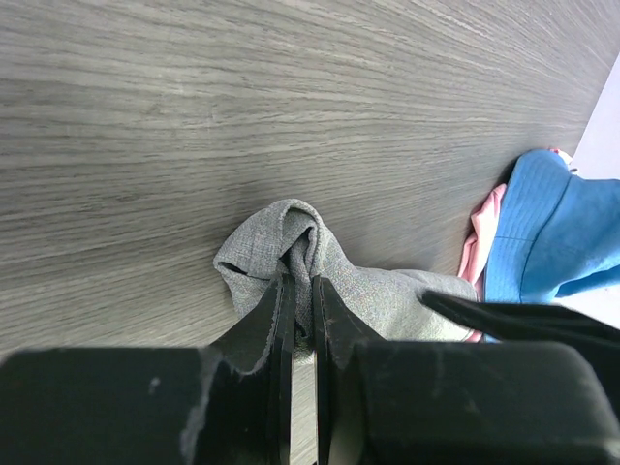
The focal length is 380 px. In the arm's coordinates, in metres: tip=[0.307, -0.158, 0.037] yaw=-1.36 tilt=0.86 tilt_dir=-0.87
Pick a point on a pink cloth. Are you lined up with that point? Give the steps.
Pink cloth: pixel (477, 249)
Spot straight below the gripper: (258, 255)
Gap right in the picture: about 0.254 m
Gap up in the picture: about -0.104 m
Picture right, in the arm's axes = (cos(yaw), sin(yaw)) = (cos(-1.36), sin(-1.36)) = (0.209, -0.978)
Picture up, in the arm's axes = (-sin(yaw), cos(yaw)) = (0.978, 0.209)
Move = gap right * picture right + gap up * picture up = 0.254 * (0.209, -0.978) + (-0.104) * (0.978, 0.209) = (-0.049, -0.270) m
New position = tip + move = (0.307, -0.158) + (-0.049, -0.270) = (0.258, -0.428) m
Length of the move = sqrt((-0.049)^2 + (-0.270)^2) = 0.274 m
Lined up (within 0.02 m)? 0.274 >= 0.02, so no
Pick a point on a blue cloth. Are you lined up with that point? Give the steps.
Blue cloth: pixel (556, 246)
Spot straight below the gripper: (258, 255)
Gap right in the picture: about 0.308 m
Gap up in the picture: about -0.101 m, after correcting for the viewing angle (in raw pixels, the point is above the landing spot)
Picture right, in the arm's axes = (cos(yaw), sin(yaw)) = (cos(-1.36), sin(-1.36)) = (0.209, -0.978)
Picture up, in the arm's axes = (-sin(yaw), cos(yaw)) = (0.978, 0.209)
Move = gap right * picture right + gap up * picture up = 0.308 * (0.209, -0.978) + (-0.101) * (0.978, 0.209) = (-0.034, -0.322) m
New position = tip + move = (0.307, -0.158) + (-0.034, -0.322) = (0.273, -0.480) m
Length of the move = sqrt((-0.034)^2 + (-0.322)^2) = 0.324 m
Lined up (within 0.02 m)? 0.324 >= 0.02, so no
